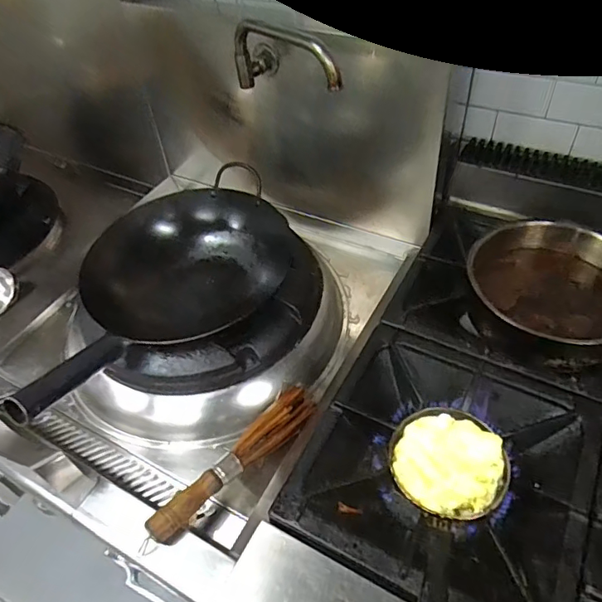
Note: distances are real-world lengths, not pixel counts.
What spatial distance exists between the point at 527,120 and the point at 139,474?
823mm

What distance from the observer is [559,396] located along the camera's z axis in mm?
622

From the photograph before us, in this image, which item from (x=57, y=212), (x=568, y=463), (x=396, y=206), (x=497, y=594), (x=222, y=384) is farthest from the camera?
(x=57, y=212)

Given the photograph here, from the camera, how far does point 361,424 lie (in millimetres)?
624

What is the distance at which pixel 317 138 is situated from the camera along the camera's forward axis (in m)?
0.923

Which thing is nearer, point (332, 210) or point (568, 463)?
point (568, 463)

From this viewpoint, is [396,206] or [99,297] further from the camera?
[396,206]

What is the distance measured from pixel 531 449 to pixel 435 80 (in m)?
0.608

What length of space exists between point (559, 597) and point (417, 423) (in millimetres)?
202

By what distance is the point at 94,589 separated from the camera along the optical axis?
50.88 inches

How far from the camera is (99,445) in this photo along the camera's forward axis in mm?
749

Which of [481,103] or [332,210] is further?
[332,210]

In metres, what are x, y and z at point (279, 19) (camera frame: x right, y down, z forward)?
(-0.040, -0.536, 0.964)

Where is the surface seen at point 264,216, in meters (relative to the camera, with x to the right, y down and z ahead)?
(-0.064, -0.145, 0.874)

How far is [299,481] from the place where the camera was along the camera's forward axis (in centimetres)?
55.6

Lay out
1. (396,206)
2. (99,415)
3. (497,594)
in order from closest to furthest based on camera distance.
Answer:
(497,594) < (99,415) < (396,206)

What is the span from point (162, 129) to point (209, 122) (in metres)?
0.148

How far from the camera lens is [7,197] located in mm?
1084

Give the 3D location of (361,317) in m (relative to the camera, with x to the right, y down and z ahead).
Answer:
(0.104, 0.028, 0.873)

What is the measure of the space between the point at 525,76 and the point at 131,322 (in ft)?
2.391

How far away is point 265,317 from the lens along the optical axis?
73.5 cm

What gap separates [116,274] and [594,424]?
26.77 inches

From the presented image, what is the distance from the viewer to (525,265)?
71.2 centimetres
